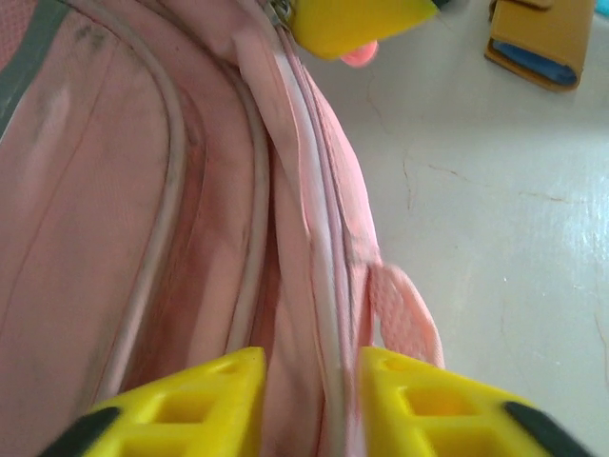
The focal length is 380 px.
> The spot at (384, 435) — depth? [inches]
Approx. 2.6 in
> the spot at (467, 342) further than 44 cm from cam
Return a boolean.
False
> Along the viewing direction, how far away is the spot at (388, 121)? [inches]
Approx. 9.9 in
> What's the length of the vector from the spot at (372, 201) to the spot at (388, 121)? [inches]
Approx. 2.4 in
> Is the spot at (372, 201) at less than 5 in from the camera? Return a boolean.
False
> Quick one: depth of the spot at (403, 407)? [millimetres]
Approx. 64 mm
